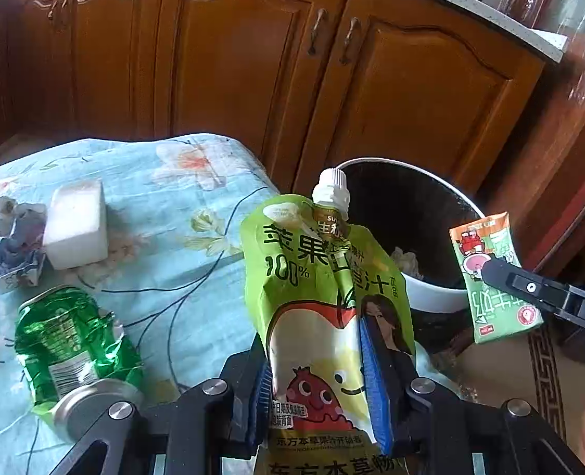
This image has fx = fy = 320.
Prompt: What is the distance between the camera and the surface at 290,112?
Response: 0.752 m

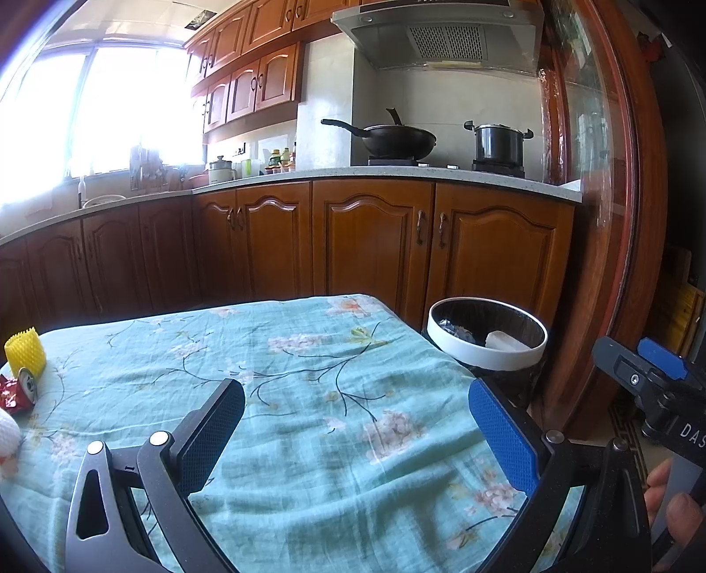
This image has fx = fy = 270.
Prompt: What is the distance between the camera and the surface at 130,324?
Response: 0.403 m

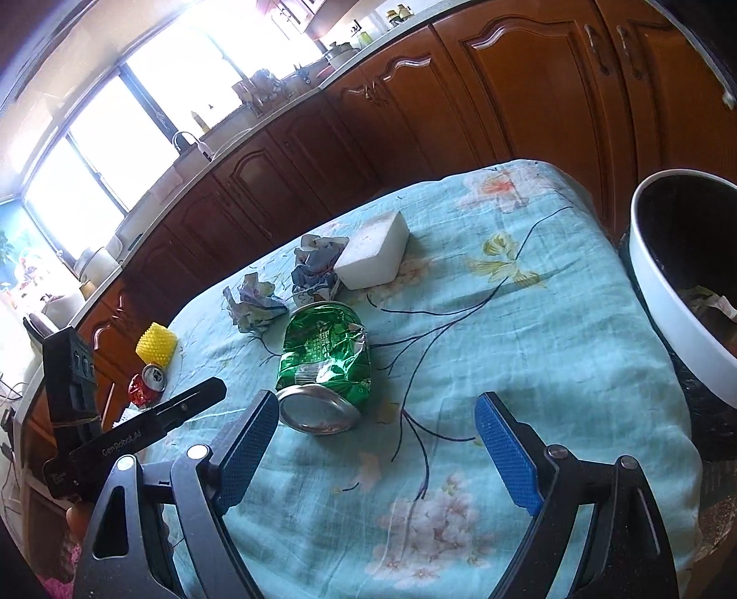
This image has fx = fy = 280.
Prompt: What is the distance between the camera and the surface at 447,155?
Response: 0.858 m

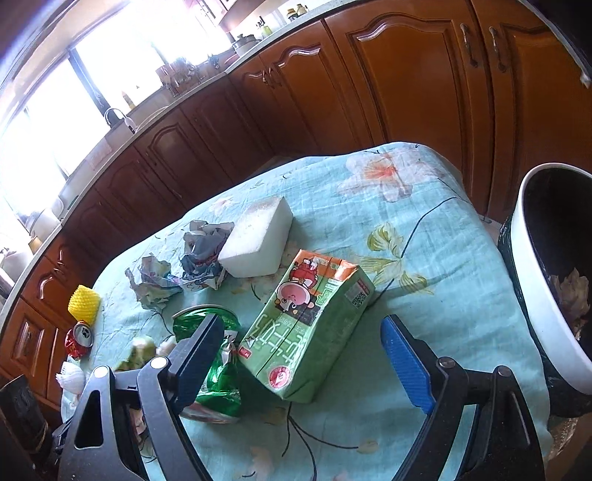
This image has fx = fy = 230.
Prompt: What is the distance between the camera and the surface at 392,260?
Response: 0.143 m

